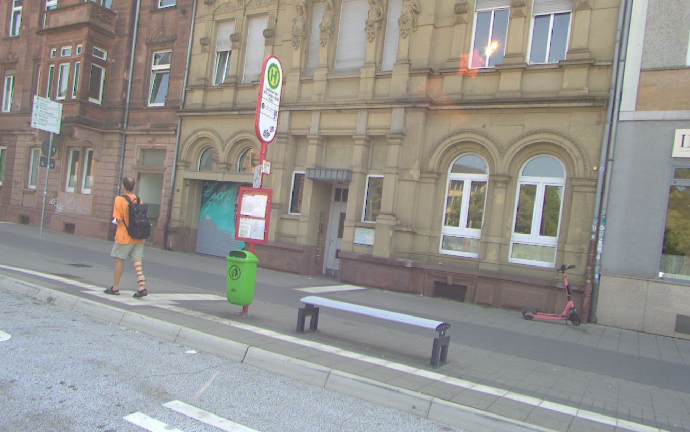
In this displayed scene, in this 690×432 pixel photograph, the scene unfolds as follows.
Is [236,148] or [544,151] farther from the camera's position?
[236,148]

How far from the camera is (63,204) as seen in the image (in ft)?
68.8

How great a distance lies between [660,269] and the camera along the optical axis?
10.9 metres

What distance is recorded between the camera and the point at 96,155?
779 inches

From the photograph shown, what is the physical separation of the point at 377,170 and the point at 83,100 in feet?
40.0

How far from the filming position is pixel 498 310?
11.9m

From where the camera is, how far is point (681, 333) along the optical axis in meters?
10.6

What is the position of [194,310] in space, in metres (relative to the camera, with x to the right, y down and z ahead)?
(-2.13, 1.28, 7.05)

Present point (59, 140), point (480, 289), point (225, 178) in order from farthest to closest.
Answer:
point (59, 140) → point (225, 178) → point (480, 289)

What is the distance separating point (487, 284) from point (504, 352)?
5.40 metres

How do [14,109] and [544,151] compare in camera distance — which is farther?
[14,109]

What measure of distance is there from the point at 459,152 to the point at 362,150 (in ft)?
8.46

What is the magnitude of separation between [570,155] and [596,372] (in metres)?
6.72

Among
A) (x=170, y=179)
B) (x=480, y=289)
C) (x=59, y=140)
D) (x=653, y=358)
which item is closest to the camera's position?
(x=653, y=358)

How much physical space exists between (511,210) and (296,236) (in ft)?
19.7

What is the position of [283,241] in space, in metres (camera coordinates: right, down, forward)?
(-1.84, 0.75, 15.17)

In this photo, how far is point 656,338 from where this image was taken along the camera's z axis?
33.7 feet

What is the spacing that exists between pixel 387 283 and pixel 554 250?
4113 millimetres

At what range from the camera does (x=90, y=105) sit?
1937 cm

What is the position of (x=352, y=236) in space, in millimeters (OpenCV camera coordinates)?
(202, 567, 14043)

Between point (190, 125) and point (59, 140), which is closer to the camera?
point (190, 125)

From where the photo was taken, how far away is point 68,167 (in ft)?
70.0

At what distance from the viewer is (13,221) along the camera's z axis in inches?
909
